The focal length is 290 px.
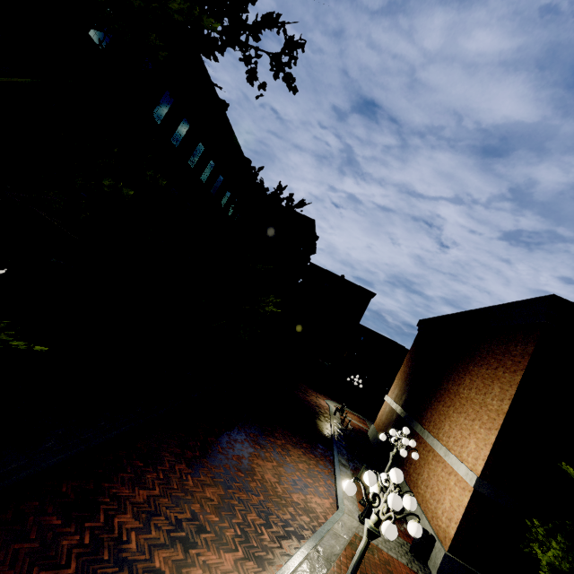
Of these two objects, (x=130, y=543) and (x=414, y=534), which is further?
(x=130, y=543)

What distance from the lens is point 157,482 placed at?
7465 mm

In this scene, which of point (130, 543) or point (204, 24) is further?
point (130, 543)

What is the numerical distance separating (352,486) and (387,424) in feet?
57.8

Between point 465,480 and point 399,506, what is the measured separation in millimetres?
7951

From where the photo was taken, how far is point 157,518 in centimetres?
647

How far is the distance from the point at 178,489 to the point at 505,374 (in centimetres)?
1199

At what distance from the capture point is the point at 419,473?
1350 cm

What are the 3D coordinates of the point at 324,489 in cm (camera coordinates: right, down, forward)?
(150, 815, 1156)

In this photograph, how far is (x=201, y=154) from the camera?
16.4 meters

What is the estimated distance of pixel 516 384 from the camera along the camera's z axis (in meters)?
10.3

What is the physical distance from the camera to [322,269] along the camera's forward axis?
151ft

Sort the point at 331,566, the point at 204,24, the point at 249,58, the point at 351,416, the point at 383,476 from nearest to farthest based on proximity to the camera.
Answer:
the point at 204,24
the point at 249,58
the point at 383,476
the point at 331,566
the point at 351,416

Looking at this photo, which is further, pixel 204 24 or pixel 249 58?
pixel 249 58

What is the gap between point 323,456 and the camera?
14.8m

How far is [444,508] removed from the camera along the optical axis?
10.7 meters

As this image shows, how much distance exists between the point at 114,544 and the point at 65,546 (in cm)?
82

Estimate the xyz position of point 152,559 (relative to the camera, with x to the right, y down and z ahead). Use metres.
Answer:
(-2.61, 5.30, 5.59)

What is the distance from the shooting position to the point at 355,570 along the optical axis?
507 cm

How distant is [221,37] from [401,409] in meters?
20.9

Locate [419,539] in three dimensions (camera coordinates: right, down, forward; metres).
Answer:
(4.62, 8.82, 10.02)

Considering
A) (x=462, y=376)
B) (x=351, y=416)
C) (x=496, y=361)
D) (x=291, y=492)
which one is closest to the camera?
(x=291, y=492)

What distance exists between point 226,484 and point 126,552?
3.69 m
